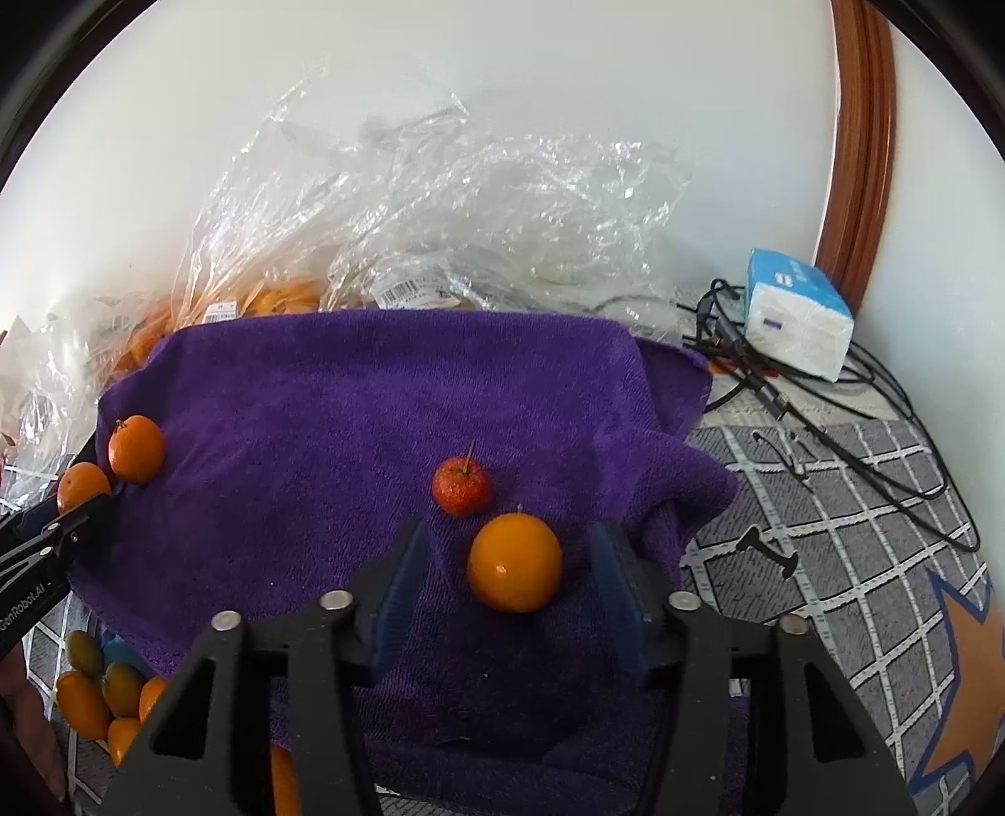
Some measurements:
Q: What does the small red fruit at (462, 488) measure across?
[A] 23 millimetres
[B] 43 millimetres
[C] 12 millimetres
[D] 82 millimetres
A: A
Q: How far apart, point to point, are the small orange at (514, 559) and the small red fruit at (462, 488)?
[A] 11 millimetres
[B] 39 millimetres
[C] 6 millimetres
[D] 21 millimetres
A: B
